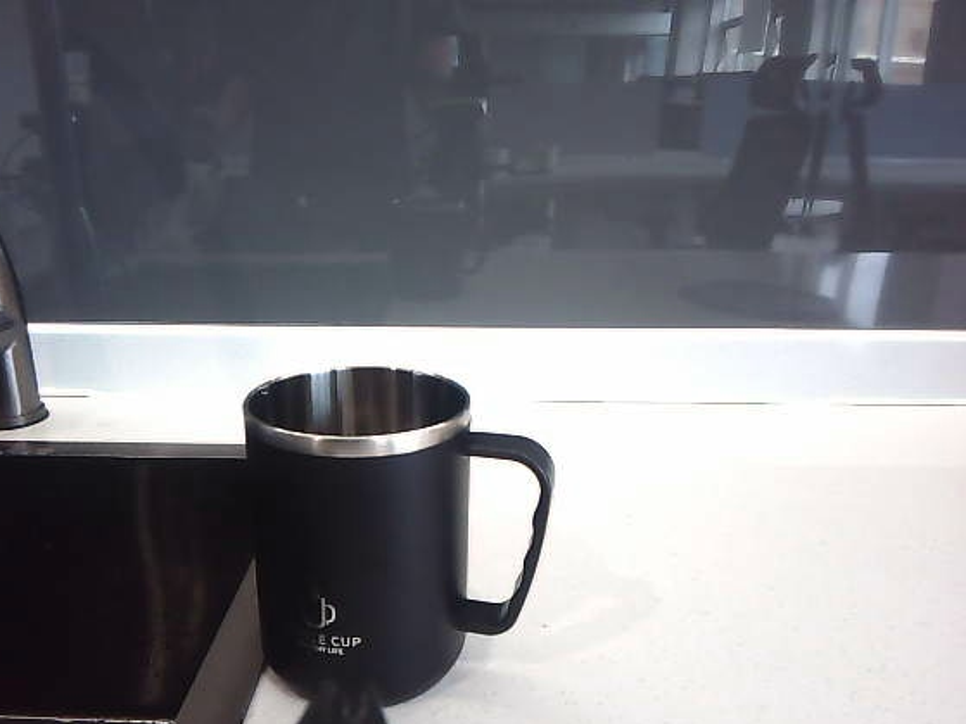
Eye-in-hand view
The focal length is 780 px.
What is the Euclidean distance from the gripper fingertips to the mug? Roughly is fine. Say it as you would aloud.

Sixteen centimetres.

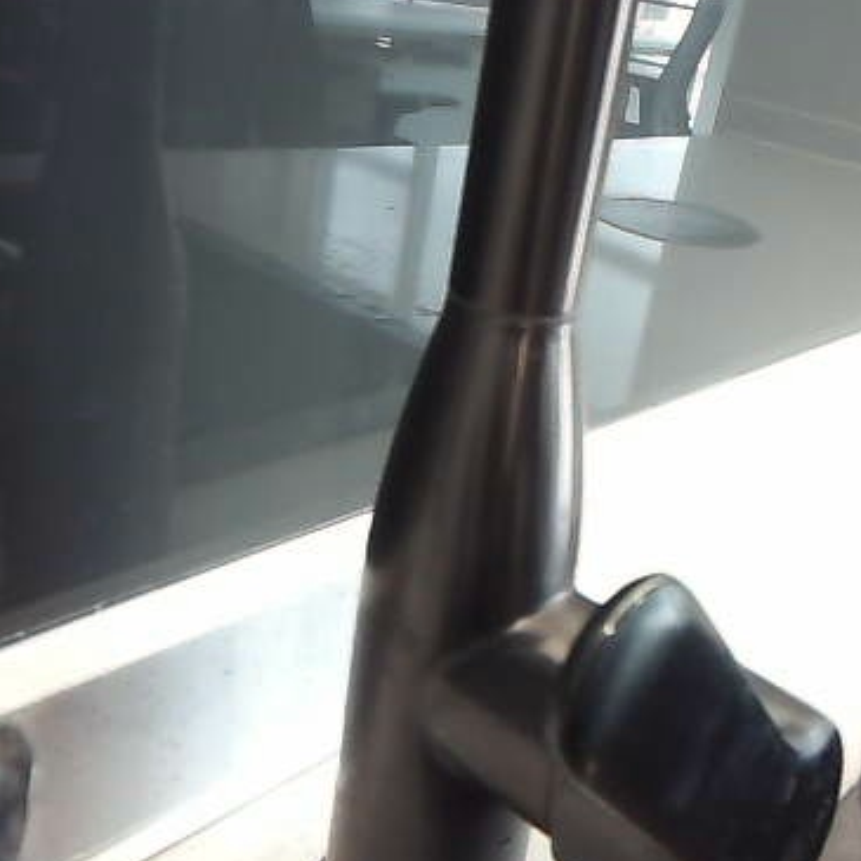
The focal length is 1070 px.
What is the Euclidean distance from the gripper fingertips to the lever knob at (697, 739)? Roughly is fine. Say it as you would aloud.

Four centimetres.

